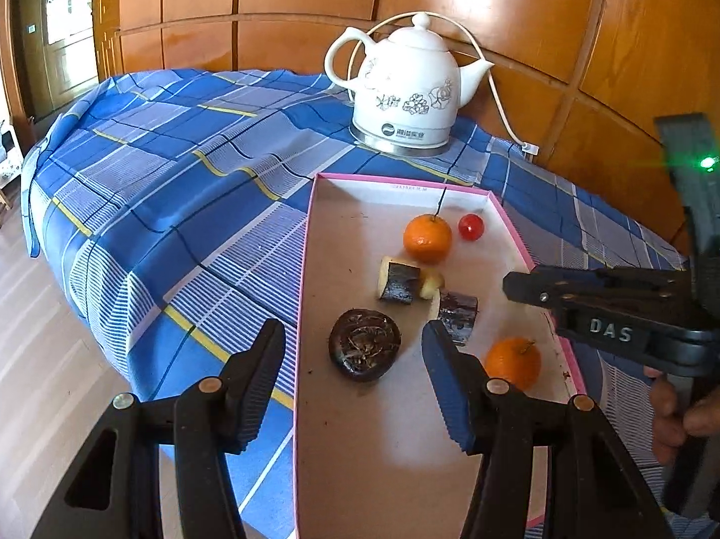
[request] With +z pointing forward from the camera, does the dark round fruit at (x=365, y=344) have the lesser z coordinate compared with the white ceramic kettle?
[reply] yes
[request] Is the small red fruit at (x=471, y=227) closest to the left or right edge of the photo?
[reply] right
